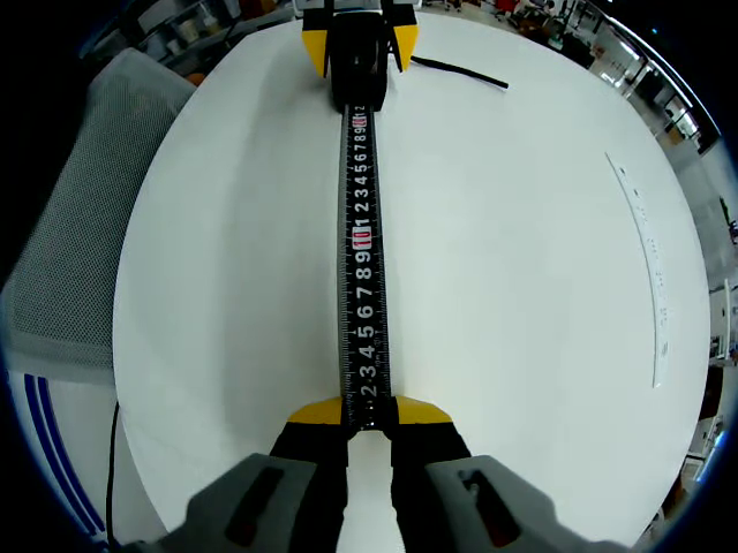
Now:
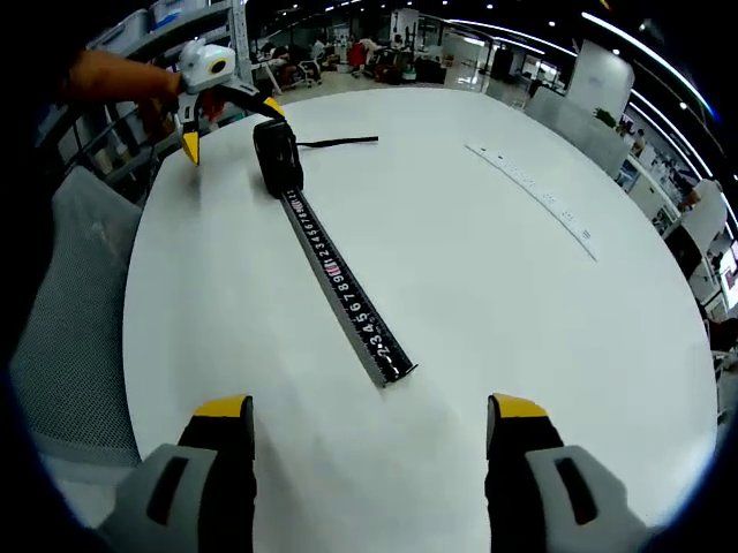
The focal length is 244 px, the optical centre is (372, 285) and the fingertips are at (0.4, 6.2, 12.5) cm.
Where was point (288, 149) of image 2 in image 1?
[373, 53]
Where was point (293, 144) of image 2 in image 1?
[382, 50]
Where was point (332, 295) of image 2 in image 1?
[342, 273]
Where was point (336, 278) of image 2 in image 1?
[360, 254]
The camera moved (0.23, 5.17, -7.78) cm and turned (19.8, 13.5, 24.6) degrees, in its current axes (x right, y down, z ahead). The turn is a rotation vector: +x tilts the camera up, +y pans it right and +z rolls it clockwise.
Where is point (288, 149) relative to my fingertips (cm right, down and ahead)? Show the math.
In image 1: (373, 53)
Lens distortion: too large to triangulate
Depth ≈ 23.3 cm
Right of the camera ≈ -9.4 cm
Down from the camera ≈ -15.4 cm
From the fingertips = (right, down, depth) − fingertips = (-9.4, -15.4, 23.3) − (0.4, 6.2, 12.5) = (-9.8, -21.6, 10.8) cm
Is that point where the fingertips would close? no
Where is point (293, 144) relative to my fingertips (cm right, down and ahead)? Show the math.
In image 1: (382, 50)
Lens distortion: too large to triangulate
Depth ≈ 23.5 cm
Right of the camera ≈ -9.0 cm
Down from the camera ≈ -16.1 cm
From the fingertips = (right, down, depth) − fingertips = (-9.0, -16.1, 23.5) − (0.4, 6.2, 12.5) = (-9.4, -22.3, 11.0) cm
Is that point where the fingertips would close? no
